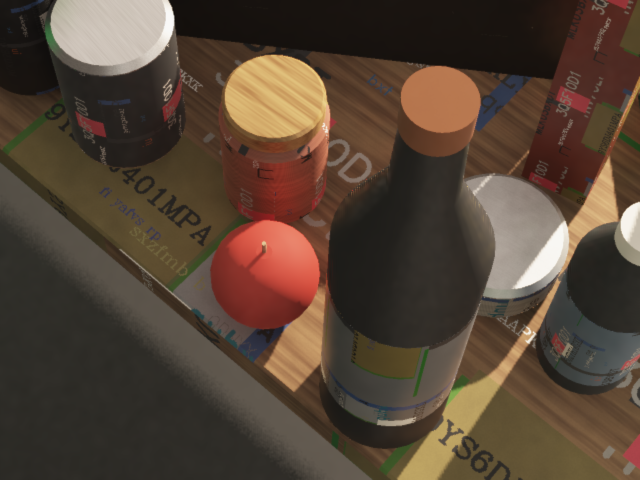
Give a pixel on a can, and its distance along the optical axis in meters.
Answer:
(118, 77), 0.706 meters

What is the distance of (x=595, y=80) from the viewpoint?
0.689 metres

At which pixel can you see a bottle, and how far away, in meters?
(406, 272), 0.536 meters

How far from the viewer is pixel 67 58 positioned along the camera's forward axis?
705mm

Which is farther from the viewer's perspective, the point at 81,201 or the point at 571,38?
the point at 81,201

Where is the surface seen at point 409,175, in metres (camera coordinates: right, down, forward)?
(0.035, -0.026, 0.494)

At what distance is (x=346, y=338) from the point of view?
60.5 cm

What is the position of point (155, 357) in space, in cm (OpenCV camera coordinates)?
(-21.1, 15.1, 159.7)

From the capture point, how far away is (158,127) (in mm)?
767

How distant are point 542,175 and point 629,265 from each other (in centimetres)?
17.6

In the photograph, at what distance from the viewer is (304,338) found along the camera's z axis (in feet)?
2.451

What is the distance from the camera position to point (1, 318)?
1617 millimetres

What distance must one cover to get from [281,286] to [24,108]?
0.770ft

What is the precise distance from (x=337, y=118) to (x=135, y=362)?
0.846 m

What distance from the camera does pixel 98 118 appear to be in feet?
2.443

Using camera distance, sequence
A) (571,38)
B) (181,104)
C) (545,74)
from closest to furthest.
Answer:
(571,38) < (181,104) < (545,74)

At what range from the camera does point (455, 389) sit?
0.735 m

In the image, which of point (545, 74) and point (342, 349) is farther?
point (545, 74)

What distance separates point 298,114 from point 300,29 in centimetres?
14.1
